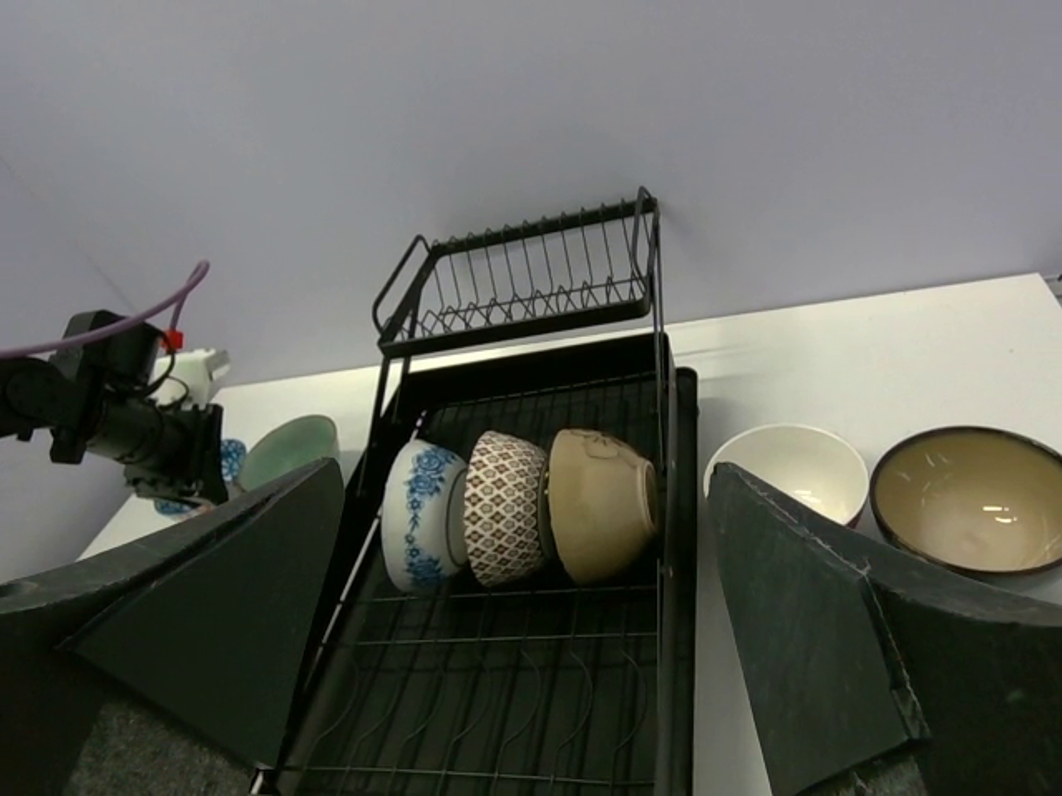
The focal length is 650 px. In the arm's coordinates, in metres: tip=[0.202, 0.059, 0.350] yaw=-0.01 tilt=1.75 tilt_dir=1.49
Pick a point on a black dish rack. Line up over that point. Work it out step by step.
Black dish rack: at (540, 684)
Spot straight below the gripper: below the picture
Error right in the picture ≈ -0.111 m
Error up in the picture ≈ 0.120 m
Picture right, in the arm's axes = (cos(yaw), sin(yaw)) = (cos(-0.01), sin(-0.01)) = (1.000, -0.010)
Picture up, in the arm's axes = (-sin(yaw), cos(yaw)) = (0.010, 1.000)
Move = error right · picture right + error up · picture up = -0.111 · (1.000, -0.010) + 0.120 · (0.010, 1.000) = (-0.110, 0.121) m
Goal = tip + move = (0.202, 0.059) + (-0.110, 0.121) = (0.092, 0.180) m
Length of the move = √((-0.110)² + 0.121²) = 0.164 m
Lined up before moving (within 0.02 m)? 0.164 ≥ 0.02, so no
